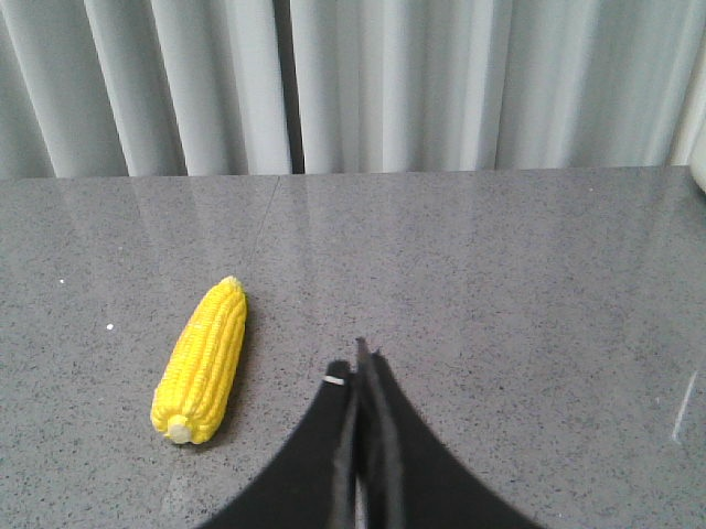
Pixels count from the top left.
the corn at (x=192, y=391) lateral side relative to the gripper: Left
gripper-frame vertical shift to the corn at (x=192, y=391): Down by 15.0 centimeters
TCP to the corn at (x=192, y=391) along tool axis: 21.7 centimeters
